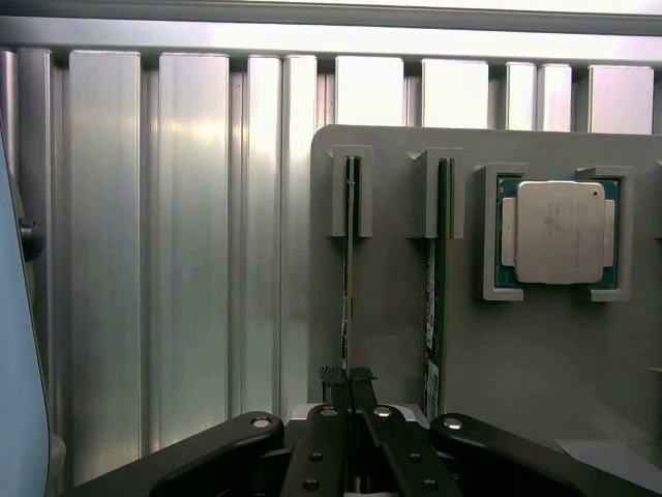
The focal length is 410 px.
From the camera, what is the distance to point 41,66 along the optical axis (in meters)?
0.180

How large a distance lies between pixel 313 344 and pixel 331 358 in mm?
10

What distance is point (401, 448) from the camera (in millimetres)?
88

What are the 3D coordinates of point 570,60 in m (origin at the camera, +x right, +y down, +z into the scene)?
(0.113, -0.091, 0.190)

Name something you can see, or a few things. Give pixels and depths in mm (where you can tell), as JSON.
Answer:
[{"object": "ram", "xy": [350, 269]}, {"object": "grey holder", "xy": [392, 321], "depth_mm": 181}, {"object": "square silver processor", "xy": [559, 231], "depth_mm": 169}]

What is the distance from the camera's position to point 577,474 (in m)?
0.080

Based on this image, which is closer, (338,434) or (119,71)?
(338,434)

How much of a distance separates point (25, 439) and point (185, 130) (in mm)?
135

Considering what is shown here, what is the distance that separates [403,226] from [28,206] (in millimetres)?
168

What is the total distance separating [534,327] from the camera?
0.602 feet

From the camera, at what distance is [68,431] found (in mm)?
184

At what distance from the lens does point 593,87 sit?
0.190 m

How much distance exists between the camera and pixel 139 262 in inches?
7.24

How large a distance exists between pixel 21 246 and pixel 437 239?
15.7cm

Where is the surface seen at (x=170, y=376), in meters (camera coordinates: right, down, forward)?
(-0.074, 0.057, 0.186)

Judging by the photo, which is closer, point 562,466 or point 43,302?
point 562,466

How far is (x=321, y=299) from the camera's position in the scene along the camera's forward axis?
182 millimetres
